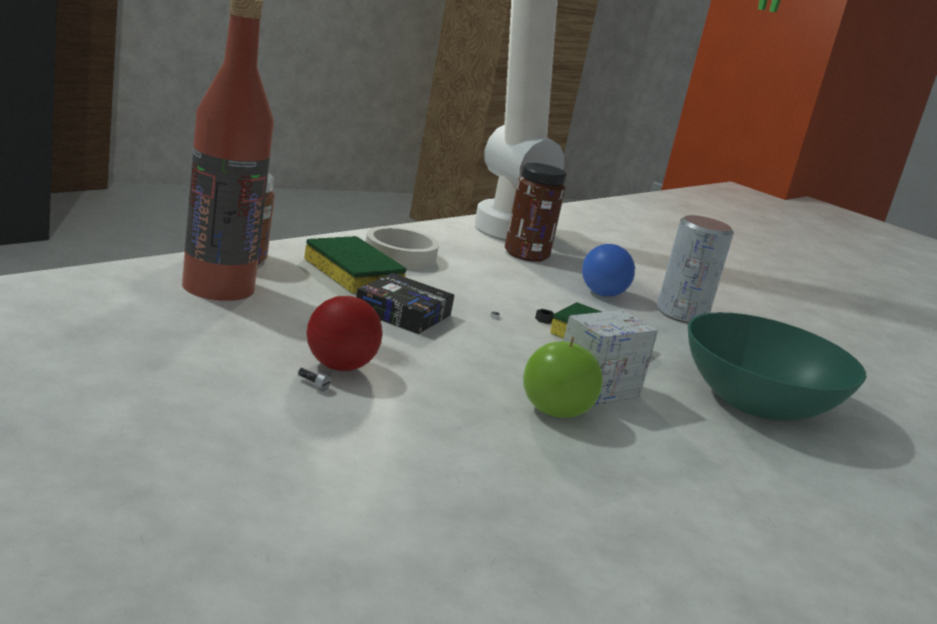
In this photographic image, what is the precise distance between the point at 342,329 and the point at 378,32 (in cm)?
343.4

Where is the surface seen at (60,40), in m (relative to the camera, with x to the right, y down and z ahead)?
(-1.393, -0.927, 3.425)

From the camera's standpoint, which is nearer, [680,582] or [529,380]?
[680,582]

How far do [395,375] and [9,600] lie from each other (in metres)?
0.43

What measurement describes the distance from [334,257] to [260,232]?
0.395 feet

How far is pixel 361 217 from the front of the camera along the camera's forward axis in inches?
158.58

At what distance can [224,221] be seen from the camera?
1006 mm

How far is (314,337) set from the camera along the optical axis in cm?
90.8

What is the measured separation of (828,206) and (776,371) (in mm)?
1064

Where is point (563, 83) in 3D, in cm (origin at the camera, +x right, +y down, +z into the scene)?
(38.4, -92.4, 405.4)

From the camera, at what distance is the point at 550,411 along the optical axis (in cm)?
91.1

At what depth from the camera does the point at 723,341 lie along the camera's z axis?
110.5cm

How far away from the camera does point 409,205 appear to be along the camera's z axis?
170.14 inches

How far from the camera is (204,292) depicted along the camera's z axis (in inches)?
40.73

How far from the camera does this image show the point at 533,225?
4.347 feet

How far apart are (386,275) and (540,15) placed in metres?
0.42

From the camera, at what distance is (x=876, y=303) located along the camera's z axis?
146.7 centimetres

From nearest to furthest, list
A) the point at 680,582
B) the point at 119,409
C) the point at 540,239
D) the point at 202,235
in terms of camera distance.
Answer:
the point at 680,582 < the point at 119,409 < the point at 202,235 < the point at 540,239

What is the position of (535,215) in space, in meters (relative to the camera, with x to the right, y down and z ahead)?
(0.088, -0.126, 1.320)

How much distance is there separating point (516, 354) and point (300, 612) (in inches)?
18.90

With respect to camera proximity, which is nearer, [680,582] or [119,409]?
[680,582]

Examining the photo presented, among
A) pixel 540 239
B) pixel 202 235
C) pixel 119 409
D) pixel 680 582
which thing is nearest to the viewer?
pixel 680 582
